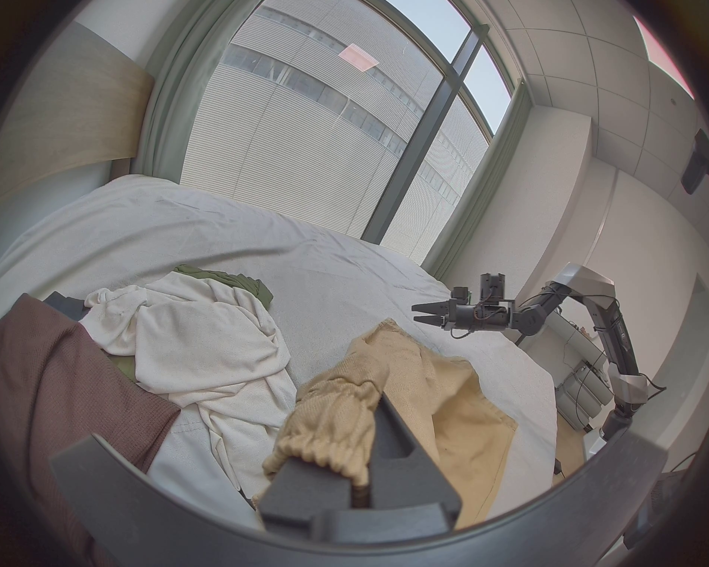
Compute the depth of pixel x=513, y=179 in camera coordinates. Tell me briefly.
The depth of pixel x=513, y=179 is 61.5 in.

Are the camera and pixel x=205, y=311 separated by more than 4 in?
yep

Depth estimate for pixel x=500, y=405, please. Tell me briefly.
The camera is separated from pixel x=500, y=405 by 13.6 in.

Work out how far pixel x=216, y=342 is from the camera's viewpoint. Answer in a sentence.
From the look of it, pixel x=216, y=342 is 6.7 in from the camera.

